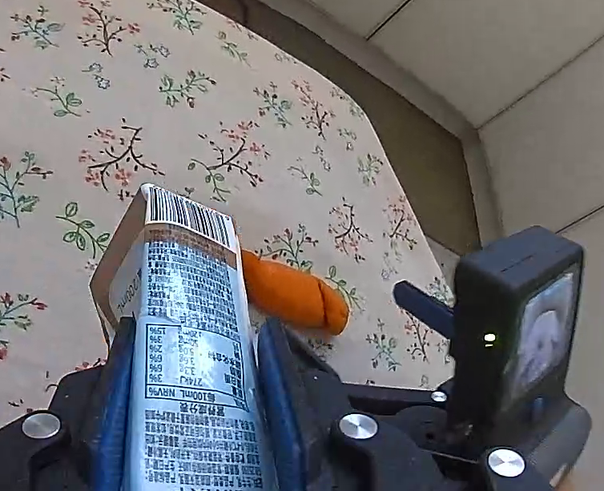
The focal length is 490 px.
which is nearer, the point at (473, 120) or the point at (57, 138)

The point at (57, 138) is closer.

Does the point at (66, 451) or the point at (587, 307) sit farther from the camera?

The point at (587, 307) is further.

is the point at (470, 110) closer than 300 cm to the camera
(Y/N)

Y.

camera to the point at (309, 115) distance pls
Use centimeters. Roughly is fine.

Looks like 43 cm.

